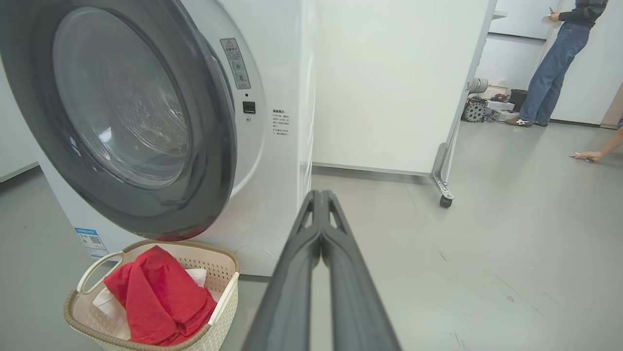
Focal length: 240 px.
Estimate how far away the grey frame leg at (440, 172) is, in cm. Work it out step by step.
Real size ≈ 23.5 cm
Edges: (438, 149), (444, 207)
Size in pixels = √((444 − 438)² + (207 − 149)²) = 58 px
Distance = focal length × real size ÷ size in pixels = 240 × 23.5 ÷ 58 = 97.2 cm
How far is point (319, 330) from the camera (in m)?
0.488
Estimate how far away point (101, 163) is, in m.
0.437
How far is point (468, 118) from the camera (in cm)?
215.9
